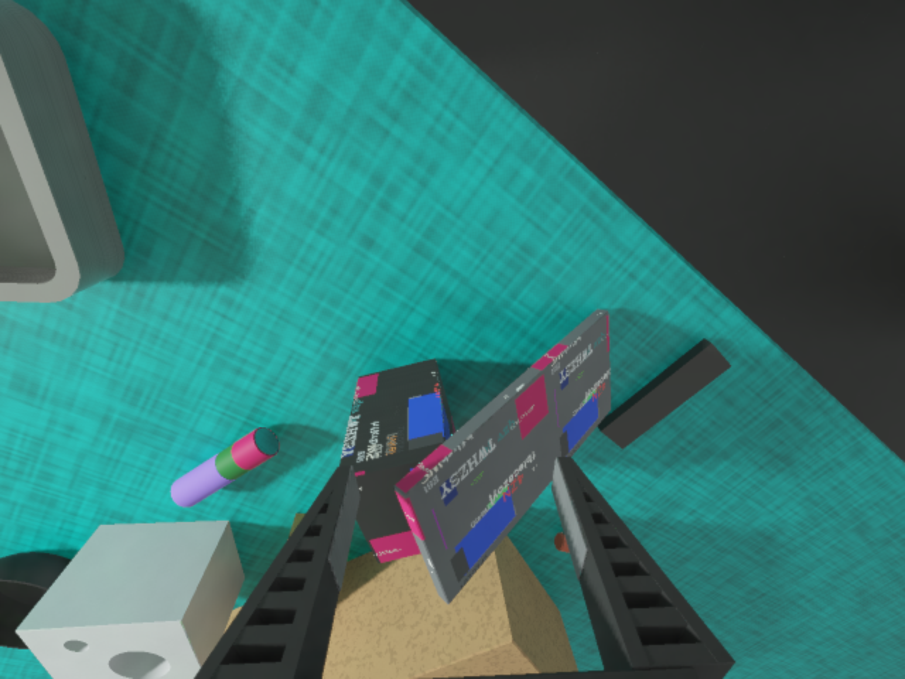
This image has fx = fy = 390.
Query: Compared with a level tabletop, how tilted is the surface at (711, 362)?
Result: 0 degrees
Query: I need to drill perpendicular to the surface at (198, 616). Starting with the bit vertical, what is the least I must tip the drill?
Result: 90 degrees
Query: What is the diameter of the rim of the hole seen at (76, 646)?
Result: 1.2 cm
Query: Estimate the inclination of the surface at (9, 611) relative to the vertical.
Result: 29 degrees
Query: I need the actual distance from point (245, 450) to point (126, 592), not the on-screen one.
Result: 10.4 cm
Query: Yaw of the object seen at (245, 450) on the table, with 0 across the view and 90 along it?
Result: 33 degrees
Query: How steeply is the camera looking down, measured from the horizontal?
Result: 62 degrees
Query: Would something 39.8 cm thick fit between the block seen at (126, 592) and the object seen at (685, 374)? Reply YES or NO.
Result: NO
